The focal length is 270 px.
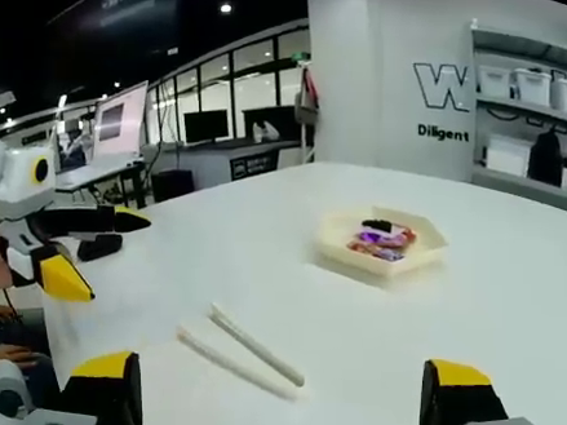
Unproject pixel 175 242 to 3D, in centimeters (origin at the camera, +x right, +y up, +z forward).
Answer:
(-19.8, -5.2, 47.0)

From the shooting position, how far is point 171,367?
7.99 inches

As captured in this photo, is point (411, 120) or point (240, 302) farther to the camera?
point (411, 120)

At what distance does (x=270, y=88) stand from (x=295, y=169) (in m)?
3.52

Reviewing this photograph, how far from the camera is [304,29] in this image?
11.291ft

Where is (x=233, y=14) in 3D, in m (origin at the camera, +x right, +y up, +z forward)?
(-0.753, 3.129, 3.416)

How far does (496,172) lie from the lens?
1.59m

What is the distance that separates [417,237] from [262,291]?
28.1 centimetres

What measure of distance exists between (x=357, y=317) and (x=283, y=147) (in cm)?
256.2

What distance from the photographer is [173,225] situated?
559 mm

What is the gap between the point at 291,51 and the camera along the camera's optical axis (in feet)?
12.09

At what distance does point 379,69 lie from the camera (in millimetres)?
2482

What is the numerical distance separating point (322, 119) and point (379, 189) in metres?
2.30

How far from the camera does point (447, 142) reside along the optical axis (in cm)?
235.2

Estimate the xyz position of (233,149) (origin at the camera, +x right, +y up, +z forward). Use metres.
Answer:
(-0.451, 0.579, 2.409)

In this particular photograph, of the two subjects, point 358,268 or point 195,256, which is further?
point 195,256

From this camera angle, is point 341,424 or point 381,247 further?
point 381,247

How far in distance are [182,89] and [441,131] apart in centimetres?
519.7

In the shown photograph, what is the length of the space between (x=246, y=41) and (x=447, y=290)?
5.02 meters

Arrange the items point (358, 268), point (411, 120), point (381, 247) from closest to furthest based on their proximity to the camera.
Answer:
point (358, 268)
point (381, 247)
point (411, 120)

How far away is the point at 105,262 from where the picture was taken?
0.40 m

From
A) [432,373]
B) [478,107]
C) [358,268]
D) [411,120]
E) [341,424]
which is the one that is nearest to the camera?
[432,373]

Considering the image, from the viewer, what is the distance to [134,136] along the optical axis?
0.72 m
